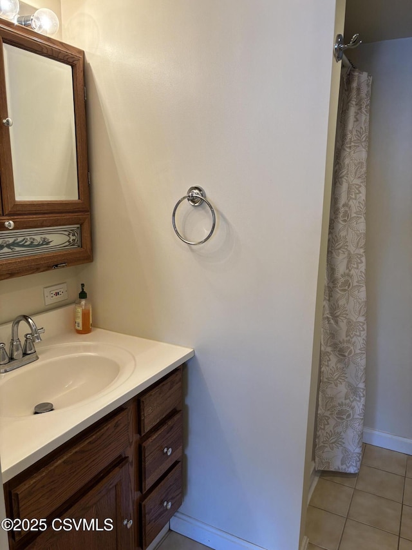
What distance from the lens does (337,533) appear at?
5.63 feet

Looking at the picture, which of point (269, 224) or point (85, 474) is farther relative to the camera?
point (269, 224)

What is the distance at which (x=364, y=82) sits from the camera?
6.07ft

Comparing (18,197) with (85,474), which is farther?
(18,197)

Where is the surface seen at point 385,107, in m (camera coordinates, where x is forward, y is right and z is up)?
(2.03, 0.91, 0.85)

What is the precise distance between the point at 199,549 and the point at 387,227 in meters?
1.76

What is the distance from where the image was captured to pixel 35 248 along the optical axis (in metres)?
1.43

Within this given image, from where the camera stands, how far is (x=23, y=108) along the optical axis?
4.34 ft

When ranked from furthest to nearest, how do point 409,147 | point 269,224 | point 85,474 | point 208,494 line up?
point 409,147 → point 208,494 → point 269,224 → point 85,474

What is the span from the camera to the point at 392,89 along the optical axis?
200 centimetres

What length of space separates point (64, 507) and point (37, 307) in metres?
0.78

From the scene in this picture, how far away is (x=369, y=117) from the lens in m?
2.07

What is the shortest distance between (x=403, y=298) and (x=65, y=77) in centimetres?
190

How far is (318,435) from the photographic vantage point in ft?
6.77

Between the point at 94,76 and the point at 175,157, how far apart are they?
0.47 metres

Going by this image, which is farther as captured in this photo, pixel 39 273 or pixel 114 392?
pixel 39 273

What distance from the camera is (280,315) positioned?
1.37 meters

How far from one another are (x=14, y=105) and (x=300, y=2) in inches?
37.1

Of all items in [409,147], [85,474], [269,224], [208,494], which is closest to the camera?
[85,474]

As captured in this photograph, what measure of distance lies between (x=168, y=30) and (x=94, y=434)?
4.37 ft

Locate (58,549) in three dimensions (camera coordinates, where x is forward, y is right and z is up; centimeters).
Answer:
(105, -39, -72)

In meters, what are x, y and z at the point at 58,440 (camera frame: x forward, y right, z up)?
(0.98, -0.36, -0.41)

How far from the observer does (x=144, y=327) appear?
163 centimetres
